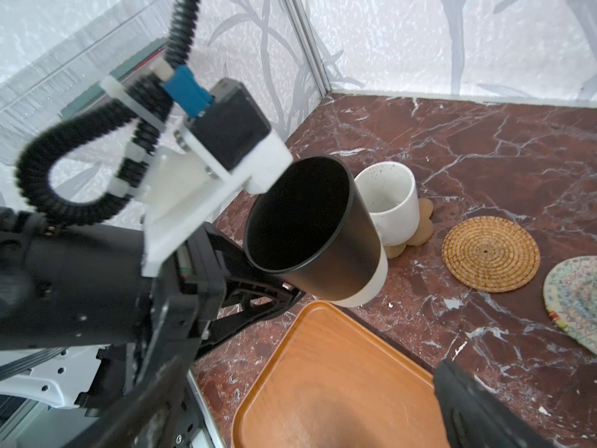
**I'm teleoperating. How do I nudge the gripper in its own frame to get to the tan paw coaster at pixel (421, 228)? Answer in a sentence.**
In the gripper frame, the offset from the fingertips to the tan paw coaster at pixel (421, 228) is 18.8 centimetres right, 9.5 centimetres down and 28.9 centimetres forward.

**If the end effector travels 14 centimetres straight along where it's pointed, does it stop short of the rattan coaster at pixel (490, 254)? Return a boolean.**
true

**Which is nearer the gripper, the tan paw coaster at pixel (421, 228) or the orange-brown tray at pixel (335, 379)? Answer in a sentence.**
In the comparison of the orange-brown tray at pixel (335, 379) and the tan paw coaster at pixel (421, 228), the gripper's nearest is the orange-brown tray.

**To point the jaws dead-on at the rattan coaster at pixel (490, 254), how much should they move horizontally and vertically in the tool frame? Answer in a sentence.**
The alignment correction needed for the rattan coaster at pixel (490, 254) in the gripper's frame is 25.1 centimetres right and 9.6 centimetres down.

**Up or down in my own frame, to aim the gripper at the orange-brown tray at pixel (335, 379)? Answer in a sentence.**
In the gripper's frame, the vertical direction toward the orange-brown tray at pixel (335, 379) is down.

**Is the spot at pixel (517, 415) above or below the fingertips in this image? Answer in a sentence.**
In the image, the spot at pixel (517, 415) is below the fingertips.

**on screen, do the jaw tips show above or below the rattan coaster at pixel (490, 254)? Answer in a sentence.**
The jaw tips appear below the rattan coaster at pixel (490, 254) in the camera image.

